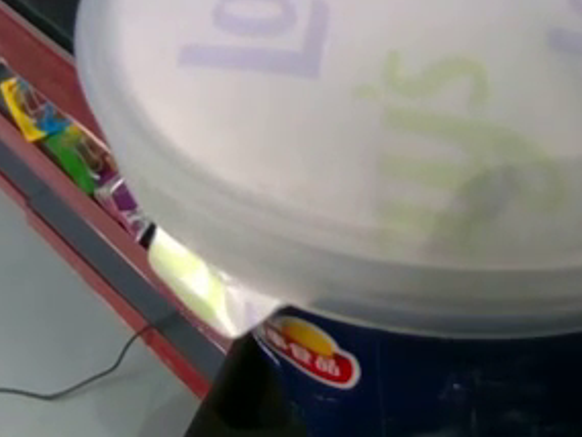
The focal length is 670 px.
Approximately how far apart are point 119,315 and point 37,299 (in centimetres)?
17.9

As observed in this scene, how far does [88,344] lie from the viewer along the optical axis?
1.330 metres

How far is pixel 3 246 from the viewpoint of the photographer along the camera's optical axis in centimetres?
146.5

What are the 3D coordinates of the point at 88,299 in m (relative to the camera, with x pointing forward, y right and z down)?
(1.370, -0.389, 0.160)

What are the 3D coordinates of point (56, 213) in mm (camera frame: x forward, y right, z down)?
(1396, -454, -7)

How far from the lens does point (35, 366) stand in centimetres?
133.8

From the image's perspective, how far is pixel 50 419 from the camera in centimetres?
129.1

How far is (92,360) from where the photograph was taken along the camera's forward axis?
1.313 metres

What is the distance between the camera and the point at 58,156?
95.0cm

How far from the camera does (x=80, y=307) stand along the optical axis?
53.84 inches

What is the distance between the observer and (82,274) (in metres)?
1.331

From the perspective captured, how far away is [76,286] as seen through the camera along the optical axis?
1388 millimetres

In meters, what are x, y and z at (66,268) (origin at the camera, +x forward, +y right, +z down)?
(1.411, -0.442, 0.103)
